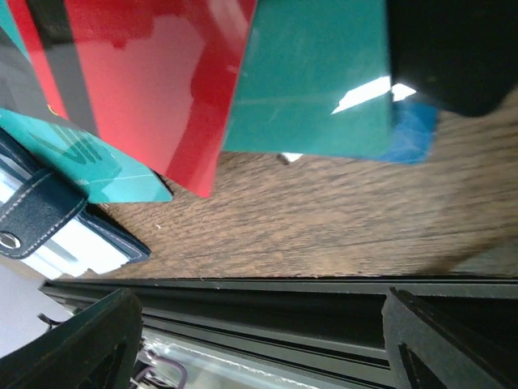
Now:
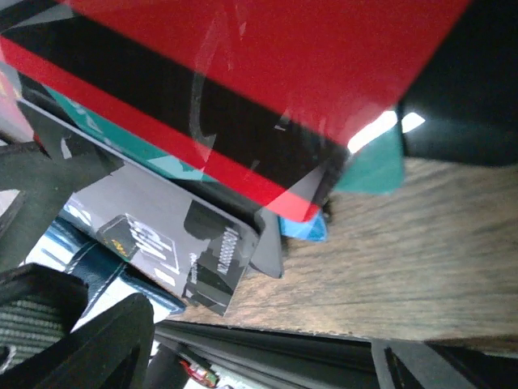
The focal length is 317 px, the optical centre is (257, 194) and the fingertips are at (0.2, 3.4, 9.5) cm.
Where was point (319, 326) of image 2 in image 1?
[326, 269]
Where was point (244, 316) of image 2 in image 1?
[231, 265]
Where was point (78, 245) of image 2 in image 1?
[29, 172]
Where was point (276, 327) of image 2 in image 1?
[269, 274]
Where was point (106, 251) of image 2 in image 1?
[64, 181]
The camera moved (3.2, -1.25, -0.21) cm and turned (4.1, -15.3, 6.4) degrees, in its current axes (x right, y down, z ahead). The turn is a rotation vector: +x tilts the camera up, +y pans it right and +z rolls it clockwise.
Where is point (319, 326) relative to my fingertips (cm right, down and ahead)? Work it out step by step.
In image 1: (326, 269)
Lens distortion: small
Corrected for the turn = (326, 269) rotated by (-4.1, 15.3, -6.4) degrees = (436, 289)
Shift in x = 436 - 319 = 117 px
Pixels from centre = 436 - 257 = 179 px
Depth = (focal length · move right - pixels from centre · move ahead) / shift = (317 · 3.2 - 179 · (-0.21)) / 117 = (1014.4 - (-37.59)) / 117 = 1051.99 / 117 = 9.0 cm
Right of the camera = (x - centre x) · depth / focal length = (319 - 257) · 9.0 / 317 = 1.8 cm
Down from the camera = (y - centre y) · depth / focal length = (326 - 194) · 9.0 / 317 = 3.7 cm
From the fingertips = (right, down, depth) - fingertips = (1.8, 3.7, 9.0) - (0.2, 3.4, 9.5) = (1.6, 0.3, -0.5) cm
If I closed now, would that point be between the fingertips? yes
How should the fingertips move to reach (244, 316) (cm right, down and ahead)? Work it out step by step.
In image 1: (231, 265)
Lens distortion: small
Corrected for the turn = (231, 265) rotated by (-4.1, 15.3, -6.4) degrees = (326, 289)
Shift in x = 326 - 244 = 82 px
Pixels from centre = 326 - 257 = 69 px
Depth = (focal length · move right - pixels from centre · move ahead) / shift = (317 · 3.2 - 69 · (-0.21)) / 82 = (1014.4 - (-14.49)) / 82 = 1028.89 / 82 = 12.5 cm
Right of the camera = (x - centre x) · depth / focal length = (244 - 257) · 12.5 / 317 = -0.5 cm
Down from the camera = (y - centre y) · depth / focal length = (316 - 194) · 12.5 / 317 = 4.8 cm
From the fingertips = (right, down, depth) - fingertips = (-0.5, 4.8, 12.5) - (0.2, 3.4, 9.5) = (-0.7, 1.4, 3.0) cm
If I closed now, would that point be between the fingertips? no
